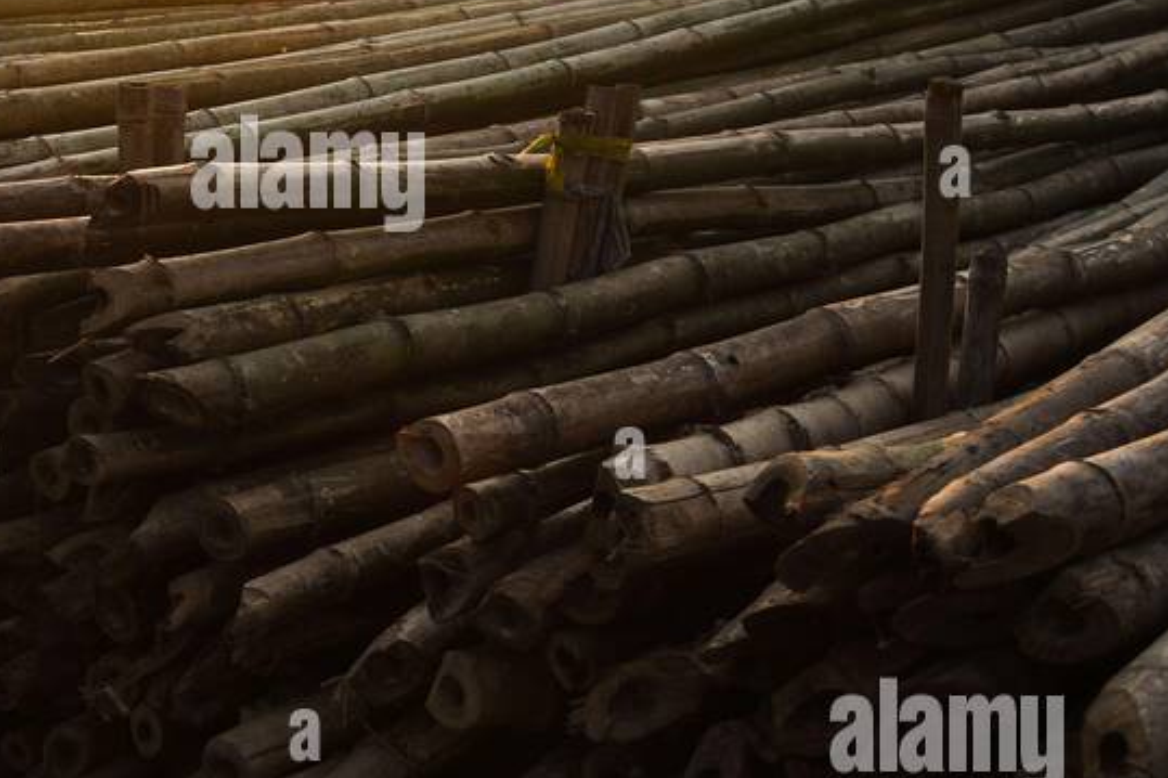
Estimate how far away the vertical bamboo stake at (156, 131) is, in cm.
507.4
